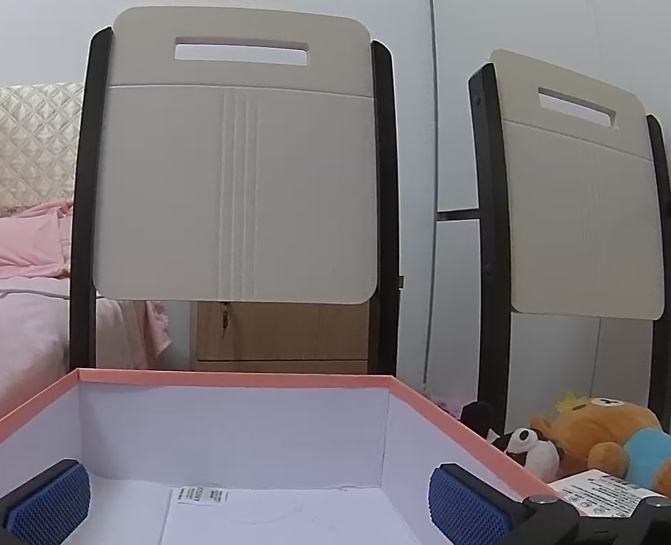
The spot at pixel <542, 397> and the spot at pixel <409, 485>: which is further from the camera?
Of the spot at pixel <542, 397> and the spot at pixel <409, 485>, the more remote from the camera is the spot at pixel <542, 397>.

Could you work out the distance between the spot at pixel <401, 63> and the spot at pixel <115, 140>?
As the crow flies, the spot at pixel <401, 63> to the spot at pixel <115, 140> is 46 in.

Any idea how far the spot at pixel <560, 455> is from the spot at pixel <542, 397>?
distance from the spot at pixel <560, 455> to the spot at pixel <542, 397> is roughly 25 in

the spot at pixel <245, 46> or the spot at pixel <104, 343> nearer to camera
Comparing the spot at pixel <245, 46> and the spot at pixel <104, 343>, the smaller distance from the camera belongs to the spot at pixel <245, 46>.

Depth-wise, the spot at pixel <115, 140> or the spot at pixel <560, 455>: which comes first?
Looking at the spot at pixel <115, 140> and the spot at pixel <560, 455>, what sits nearer the lens is the spot at pixel <560, 455>.

How far off is the spot at pixel <401, 63> from whoever took this picture?
The spot at pixel <401, 63> is at a depth of 59 in.

